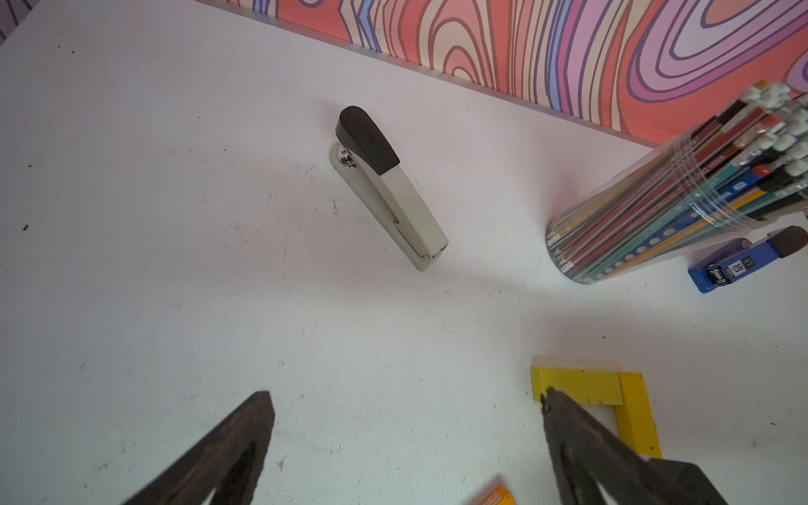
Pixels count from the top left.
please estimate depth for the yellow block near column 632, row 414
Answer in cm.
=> about 26.3 centimeters
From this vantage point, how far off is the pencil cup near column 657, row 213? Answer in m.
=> about 0.220 meters
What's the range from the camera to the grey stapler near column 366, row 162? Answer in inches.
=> about 9.5 inches
